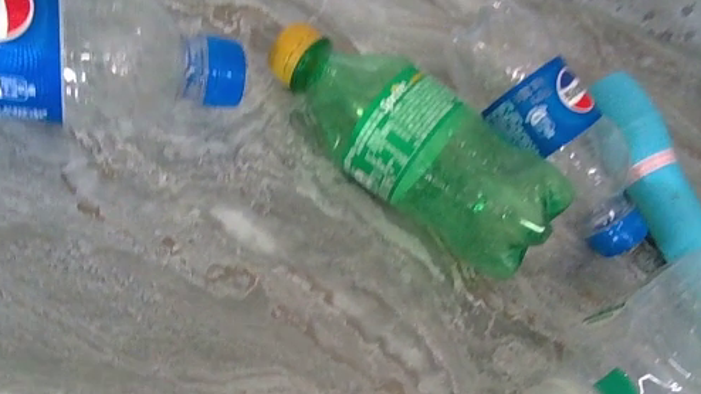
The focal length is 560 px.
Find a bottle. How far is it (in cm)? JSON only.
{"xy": [386, 124], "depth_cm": 24.6}
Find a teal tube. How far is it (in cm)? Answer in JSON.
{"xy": [660, 192], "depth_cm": 34.3}
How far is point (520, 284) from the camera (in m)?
0.306
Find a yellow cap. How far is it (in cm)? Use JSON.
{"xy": [298, 36], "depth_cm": 26.7}
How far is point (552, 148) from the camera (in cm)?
29.7
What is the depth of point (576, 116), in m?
0.295
